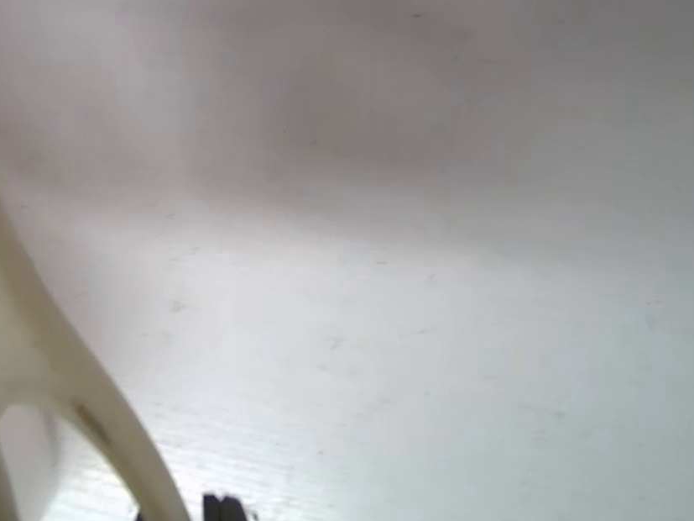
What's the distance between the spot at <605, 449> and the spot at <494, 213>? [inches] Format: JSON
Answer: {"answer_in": 3.1}
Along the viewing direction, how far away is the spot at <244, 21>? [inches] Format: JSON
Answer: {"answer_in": 6.6}
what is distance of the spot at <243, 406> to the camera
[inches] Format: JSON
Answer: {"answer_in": 7.3}
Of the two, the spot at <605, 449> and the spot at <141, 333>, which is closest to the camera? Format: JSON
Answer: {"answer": "spot at <141, 333>"}
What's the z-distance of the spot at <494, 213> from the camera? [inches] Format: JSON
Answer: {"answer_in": 7.6}
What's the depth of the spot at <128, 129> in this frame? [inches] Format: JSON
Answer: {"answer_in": 6.5}
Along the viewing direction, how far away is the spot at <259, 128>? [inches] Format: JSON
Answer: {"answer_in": 6.9}
